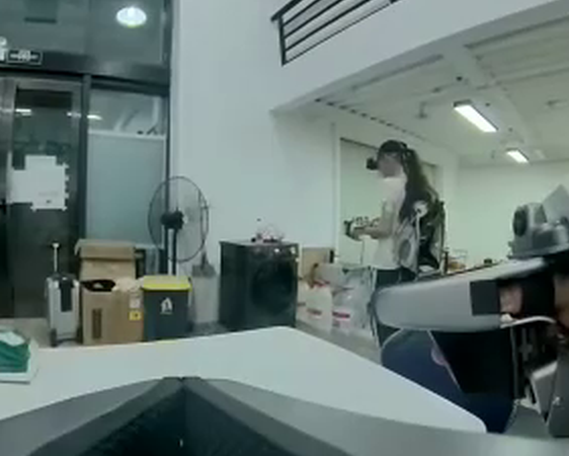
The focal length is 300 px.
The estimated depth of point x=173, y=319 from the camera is 2.23 m.
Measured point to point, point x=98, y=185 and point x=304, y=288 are 2.50 m apart.
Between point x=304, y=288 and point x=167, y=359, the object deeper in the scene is point x=304, y=288.
